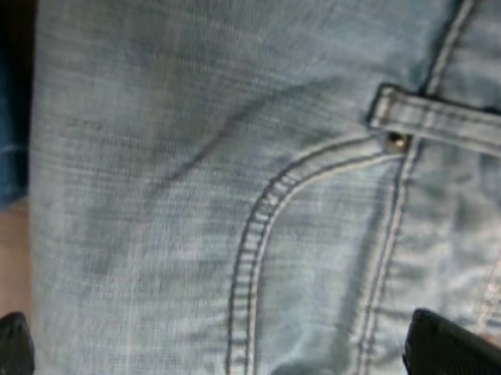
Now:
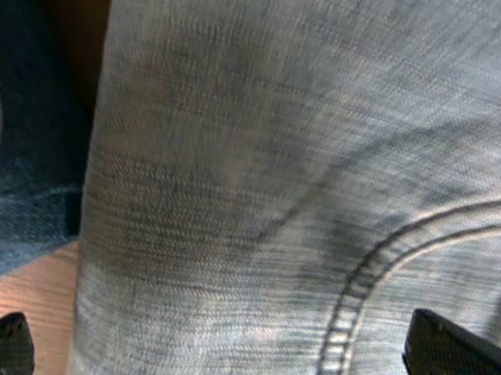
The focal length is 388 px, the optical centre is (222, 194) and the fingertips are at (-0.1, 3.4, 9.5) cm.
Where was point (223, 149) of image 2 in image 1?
[138, 107]
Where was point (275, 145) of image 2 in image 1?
[180, 103]
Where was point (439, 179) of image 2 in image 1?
[311, 124]
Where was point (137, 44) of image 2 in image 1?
[60, 25]
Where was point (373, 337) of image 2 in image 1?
[277, 256]
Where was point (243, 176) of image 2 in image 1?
[157, 129]
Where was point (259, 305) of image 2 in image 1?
[179, 231]
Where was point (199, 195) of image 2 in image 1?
[122, 145]
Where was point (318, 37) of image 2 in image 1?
[204, 16]
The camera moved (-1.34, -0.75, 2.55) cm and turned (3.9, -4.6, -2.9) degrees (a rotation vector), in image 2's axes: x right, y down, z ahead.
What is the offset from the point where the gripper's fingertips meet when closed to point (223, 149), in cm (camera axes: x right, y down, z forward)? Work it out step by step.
Same point in image 1: (138, 107)
Lens distortion: small
Corrected for the turn = (138, 107) rotated by (-3.9, 4.6, 2.9) degrees = (175, 132)
Disparity in x = 175 - 223 = -48 px
Pixels from centre = 175 - 222 = -47 px
Depth = (focal length × move right - pixels from centre × move ahead) / disparity = (388 × (-1.34) - (-47) × 2.55) / (-48) = (-519.92 - (-119.85)) / (-48) = -400.07 / (-48) = 8.3 cm
Right of the camera = (x - centre x) × depth / focal length = (223 - 222) × 8.3 / 388 = 0.0 cm
Down from the camera = (y - centre y) × depth / focal length = (149 - 194) × 8.3 / 388 = -1.0 cm
Offset = (right, down, depth) - fingertips = (0.0, -1.0, 8.3) - (-0.1, 3.4, 9.5) = (0.1, -4.4, -1.2) cm
If I closed now, would that point be between the fingertips? no
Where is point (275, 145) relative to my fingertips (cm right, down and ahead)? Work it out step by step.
Same point in image 1: (180, 103)
Lens distortion: small
Corrected for the turn = (180, 103) rotated by (-3.9, 4.6, 2.9) degrees = (216, 130)
Disparity in x = 216 - 275 = -59 px
Pixels from centre = 216 - 222 = -6 px
Depth = (focal length × move right - pixels from centre × move ahead) / disparity = (388 × (-1.34) - (-6) × 2.55) / (-59) = (-519.92 - (-15.3)) / (-59) = -504.62 / (-59) = 8.6 cm
Right of the camera = (x - centre x) × depth / focal length = (275 - 222) × 8.6 / 388 = 1.2 cm
Down from the camera = (y - centre y) × depth / focal length = (145 - 194) × 8.6 / 388 = -1.1 cm
Offset = (right, down, depth) - fingertips = (1.2, -1.1, 8.6) - (-0.1, 3.4, 9.5) = (1.3, -4.5, -0.9) cm
If I closed now, would that point be between the fingertips? no
